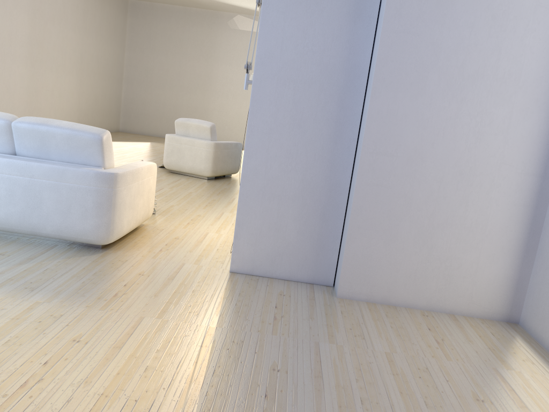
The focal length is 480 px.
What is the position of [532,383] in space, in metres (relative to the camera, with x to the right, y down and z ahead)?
(1.24, 0.85, 2.29)

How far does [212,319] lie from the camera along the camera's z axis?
8.23 ft

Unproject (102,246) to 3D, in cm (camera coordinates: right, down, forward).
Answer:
(-123, 29, 341)

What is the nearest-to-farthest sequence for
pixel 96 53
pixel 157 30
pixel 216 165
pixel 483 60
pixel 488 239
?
pixel 483 60, pixel 488 239, pixel 216 165, pixel 96 53, pixel 157 30

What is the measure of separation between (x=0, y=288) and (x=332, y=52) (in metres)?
2.34

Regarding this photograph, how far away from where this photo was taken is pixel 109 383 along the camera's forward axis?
6.03 feet

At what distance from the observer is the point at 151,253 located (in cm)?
343

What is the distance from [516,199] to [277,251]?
153 centimetres

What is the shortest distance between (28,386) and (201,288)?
1255mm

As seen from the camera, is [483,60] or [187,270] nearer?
[483,60]

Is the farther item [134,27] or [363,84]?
[134,27]

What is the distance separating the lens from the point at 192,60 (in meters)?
13.1

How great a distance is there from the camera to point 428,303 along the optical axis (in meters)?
3.04

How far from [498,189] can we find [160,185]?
4283mm

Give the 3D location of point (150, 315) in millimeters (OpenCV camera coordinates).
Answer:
(-638, 566, 2456)

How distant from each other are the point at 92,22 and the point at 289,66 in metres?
9.62

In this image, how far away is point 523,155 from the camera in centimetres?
284

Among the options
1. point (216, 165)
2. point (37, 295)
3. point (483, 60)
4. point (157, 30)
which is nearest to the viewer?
point (37, 295)

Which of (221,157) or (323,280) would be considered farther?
(221,157)

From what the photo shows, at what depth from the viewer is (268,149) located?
10.2ft

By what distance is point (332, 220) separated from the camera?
3.16 meters

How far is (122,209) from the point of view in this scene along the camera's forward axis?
3361 mm

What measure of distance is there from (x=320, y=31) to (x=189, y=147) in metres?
4.36
